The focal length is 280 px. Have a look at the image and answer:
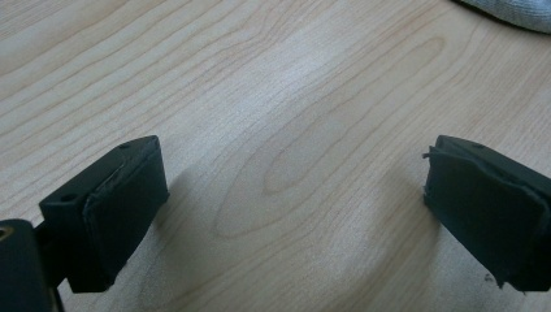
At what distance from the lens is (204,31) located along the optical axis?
0.414ft

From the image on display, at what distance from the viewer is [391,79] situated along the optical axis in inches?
4.57

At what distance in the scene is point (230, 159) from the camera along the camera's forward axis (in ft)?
0.336

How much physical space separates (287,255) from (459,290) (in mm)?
53

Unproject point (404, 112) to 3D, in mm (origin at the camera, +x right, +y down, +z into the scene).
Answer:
(51, -17, 110)

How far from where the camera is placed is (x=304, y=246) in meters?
0.090

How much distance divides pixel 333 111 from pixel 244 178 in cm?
4.3

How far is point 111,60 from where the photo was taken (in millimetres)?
119

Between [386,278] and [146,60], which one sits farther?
[146,60]

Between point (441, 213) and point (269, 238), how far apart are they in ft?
0.173

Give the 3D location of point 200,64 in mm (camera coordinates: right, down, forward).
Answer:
(-32, -39, 119)

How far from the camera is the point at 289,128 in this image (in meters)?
0.107

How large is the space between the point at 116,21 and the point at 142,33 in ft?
0.049

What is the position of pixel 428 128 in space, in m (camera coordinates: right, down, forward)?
(0.058, -0.011, 0.107)

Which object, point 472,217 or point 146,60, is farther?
point 146,60

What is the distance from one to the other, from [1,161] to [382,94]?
5.72 inches

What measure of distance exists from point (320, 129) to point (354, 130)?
0.042 feet

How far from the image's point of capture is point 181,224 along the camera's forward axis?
3.67 inches

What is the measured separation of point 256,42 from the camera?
124mm

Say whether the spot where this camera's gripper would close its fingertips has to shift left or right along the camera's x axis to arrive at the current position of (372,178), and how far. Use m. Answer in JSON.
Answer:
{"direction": "right", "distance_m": 0.024}

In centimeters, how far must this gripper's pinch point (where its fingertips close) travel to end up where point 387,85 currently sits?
4.8

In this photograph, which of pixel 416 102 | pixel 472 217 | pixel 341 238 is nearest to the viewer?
pixel 472 217

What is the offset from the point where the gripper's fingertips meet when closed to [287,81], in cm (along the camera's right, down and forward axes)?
(-0.5, -3.3, 0.4)

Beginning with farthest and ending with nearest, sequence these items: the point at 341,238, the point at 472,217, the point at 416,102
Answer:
the point at 416,102 > the point at 341,238 > the point at 472,217

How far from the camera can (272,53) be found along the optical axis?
0.121m

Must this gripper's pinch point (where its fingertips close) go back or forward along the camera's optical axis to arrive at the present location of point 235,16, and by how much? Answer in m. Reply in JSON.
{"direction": "forward", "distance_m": 0.018}
